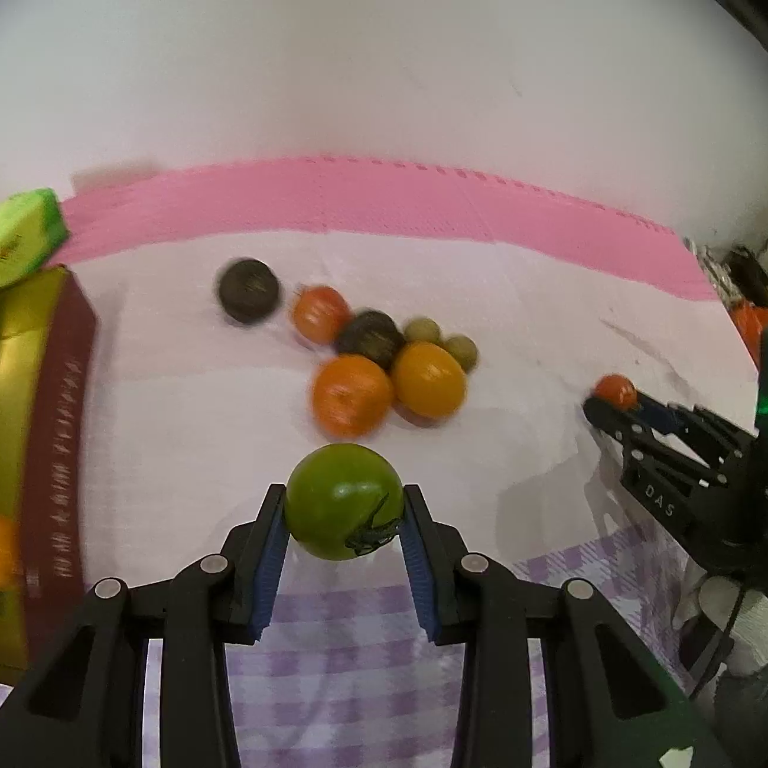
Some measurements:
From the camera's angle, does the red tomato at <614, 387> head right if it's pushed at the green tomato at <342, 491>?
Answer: no
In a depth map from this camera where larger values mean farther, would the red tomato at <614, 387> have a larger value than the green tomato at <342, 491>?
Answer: yes
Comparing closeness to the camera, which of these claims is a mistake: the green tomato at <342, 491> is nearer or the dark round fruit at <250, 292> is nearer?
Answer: the dark round fruit is nearer
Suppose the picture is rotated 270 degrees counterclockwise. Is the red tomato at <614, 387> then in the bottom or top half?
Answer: bottom
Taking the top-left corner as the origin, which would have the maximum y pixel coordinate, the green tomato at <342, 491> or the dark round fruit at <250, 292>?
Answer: the green tomato
